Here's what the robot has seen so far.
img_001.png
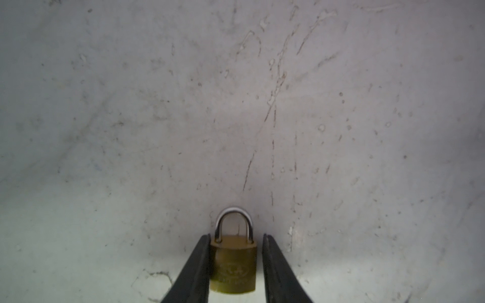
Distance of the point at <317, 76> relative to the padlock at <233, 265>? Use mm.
About 100 mm.

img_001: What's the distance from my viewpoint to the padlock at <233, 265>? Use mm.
About 87 mm.

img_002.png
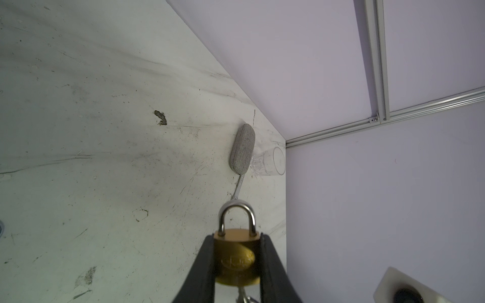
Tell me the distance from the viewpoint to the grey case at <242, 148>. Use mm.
About 485 mm.

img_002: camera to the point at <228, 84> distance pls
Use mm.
About 550 mm.

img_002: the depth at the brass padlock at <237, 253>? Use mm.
About 77 mm.

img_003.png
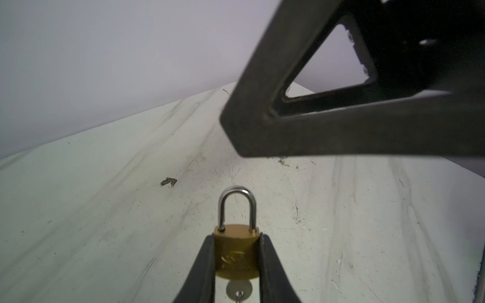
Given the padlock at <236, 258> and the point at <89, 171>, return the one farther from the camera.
The point at <89, 171>.

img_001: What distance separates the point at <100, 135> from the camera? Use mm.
About 94 mm.

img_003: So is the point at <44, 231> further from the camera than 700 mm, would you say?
No.

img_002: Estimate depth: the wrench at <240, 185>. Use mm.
About 492 mm.

